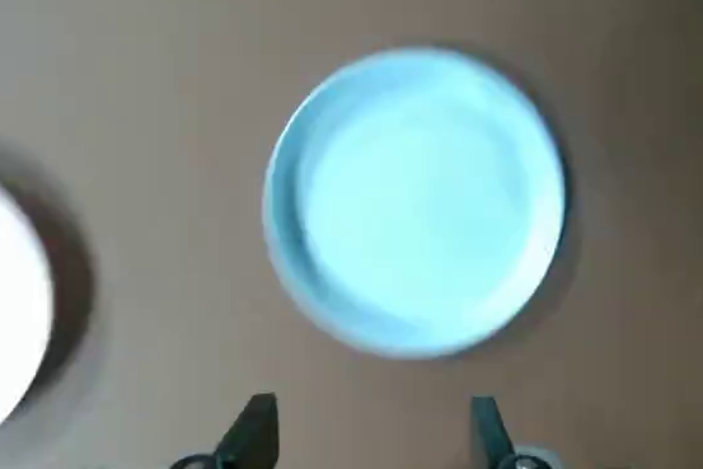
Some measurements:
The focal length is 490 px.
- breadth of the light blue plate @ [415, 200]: 7.4 inches
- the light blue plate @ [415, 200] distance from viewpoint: 12.6 inches
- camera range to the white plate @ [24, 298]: 11.3 inches
